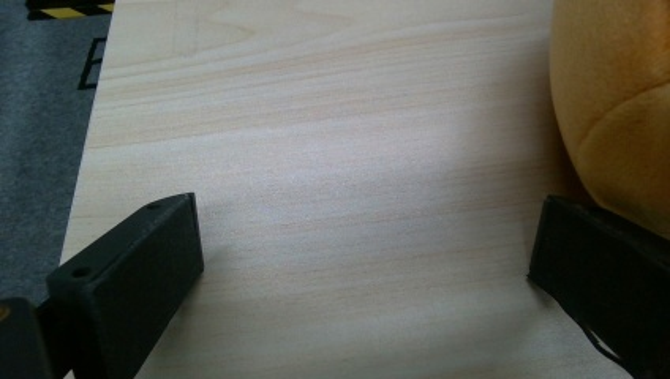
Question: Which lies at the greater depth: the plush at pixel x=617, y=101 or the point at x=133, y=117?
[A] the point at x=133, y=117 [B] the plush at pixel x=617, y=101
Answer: A

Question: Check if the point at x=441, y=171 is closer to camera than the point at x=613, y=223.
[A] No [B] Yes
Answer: A

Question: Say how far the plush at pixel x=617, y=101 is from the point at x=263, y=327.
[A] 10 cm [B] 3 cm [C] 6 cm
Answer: A

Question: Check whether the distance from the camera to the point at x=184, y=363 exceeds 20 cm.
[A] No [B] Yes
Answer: A

